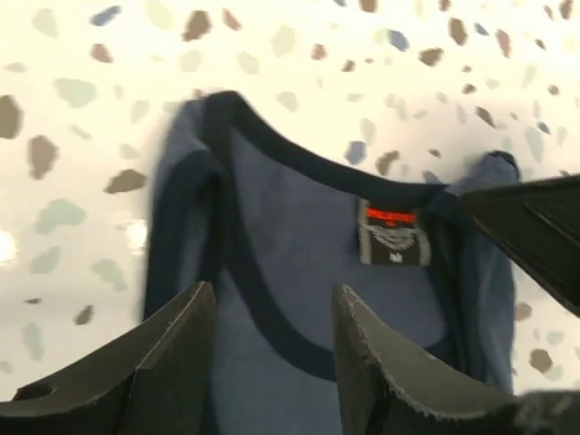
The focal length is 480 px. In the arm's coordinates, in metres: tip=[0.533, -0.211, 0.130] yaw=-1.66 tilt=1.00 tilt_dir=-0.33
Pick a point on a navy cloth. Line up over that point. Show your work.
Navy cloth: at (255, 213)
Where the gripper would land: (205, 285)
Gap right in the image ≈ 0.027 m
Gap up in the image ≈ 0.039 m
Image right, in the arm's axes = (cos(yaw), sin(yaw)) = (cos(-1.66), sin(-1.66)) = (-0.089, -0.996)
Image up, in the arm's axes = (-sin(yaw), cos(yaw)) = (0.996, -0.089)
Move = gap right × image right + gap up × image up = 0.027 × (-0.089, -0.996) + 0.039 × (0.996, -0.089) = (0.036, -0.030) m
New position = tip + move = (0.533, -0.211) + (0.036, -0.030) = (0.569, -0.241) m
Distance to move = √(0.036² + (-0.030)²) = 0.047 m
Already lined up (within 0.02 m)? 0.047 ≥ 0.02, so no
